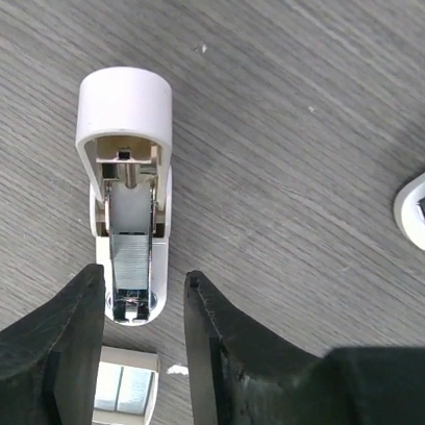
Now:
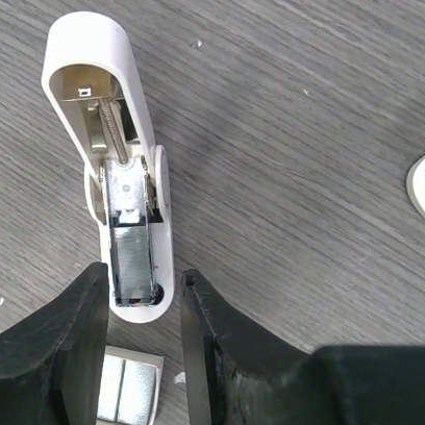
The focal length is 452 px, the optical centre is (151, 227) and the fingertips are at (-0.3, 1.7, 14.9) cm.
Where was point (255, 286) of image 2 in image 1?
[246, 293]
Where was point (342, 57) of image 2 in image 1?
[351, 74]
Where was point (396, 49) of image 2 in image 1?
[405, 68]
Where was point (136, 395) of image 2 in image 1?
[135, 389]
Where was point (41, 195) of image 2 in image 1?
[30, 206]
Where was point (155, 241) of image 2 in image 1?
[154, 255]
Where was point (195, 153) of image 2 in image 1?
[194, 168]
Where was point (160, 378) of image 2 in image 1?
[158, 373]
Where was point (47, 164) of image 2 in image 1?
[34, 174]
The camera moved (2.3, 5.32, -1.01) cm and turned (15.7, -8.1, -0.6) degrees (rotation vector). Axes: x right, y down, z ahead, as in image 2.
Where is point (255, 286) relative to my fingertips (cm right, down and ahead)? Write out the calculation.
Same point in image 1: (246, 293)
Lens distortion: small
Without the rotation = (246, 293) rotated by (-15.7, 8.1, 0.6) degrees = (326, 436)
Parallax in y = 436 - 286 = 150 px
Pixels from centre = 436 - 227 = 209 px
Depth = (focal length × move down - pixels from centre × move ahead) / parallax = (452 × 5.32 - 209 × (-1.01)) / 150 = (2404.64 - (-211.09)) / 150 = 2615.73 / 150 = 17.4 cm
Right of the camera = (x - centre x) × depth / focal length = (255 - 151) × 17.4 / 452 = 4.0 cm
Down from the camera = (y - centre y) × depth / focal length = (286 - 227) × 17.4 / 452 = 2.3 cm
Offset = (right, down, depth) - fingertips = (4.0, 2.3, 17.4) - (-0.3, 1.7, 14.9) = (4.3, 0.6, 2.5) cm
Is that point where the fingertips would close? no
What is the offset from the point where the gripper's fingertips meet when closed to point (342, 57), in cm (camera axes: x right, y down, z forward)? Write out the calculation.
Same point in image 1: (351, 74)
Lens distortion: small
Without the rotation = (351, 74) rotated by (-15.7, 8.1, 0.6) degrees = (421, 200)
Parallax in y = 200 - 57 = 143 px
Pixels from centre = 200 - 227 = -27 px
Depth = (focal length × move down - pixels from centre × move ahead) / parallax = (452 × 5.32 - (-27) × (-1.01)) / 143 = (2404.64 - 27.27) / 143 = 2377.37 / 143 = 16.6 cm
Right of the camera = (x - centre x) × depth / focal length = (342 - 151) × 16.6 / 452 = 7.0 cm
Down from the camera = (y - centre y) × depth / focal length = (57 - 227) × 16.6 / 452 = -6.2 cm
Offset = (right, down, depth) - fingertips = (7.0, -6.2, 16.6) - (-0.3, 1.7, 14.9) = (7.3, -7.9, 1.7) cm
Is that point where the fingertips would close? no
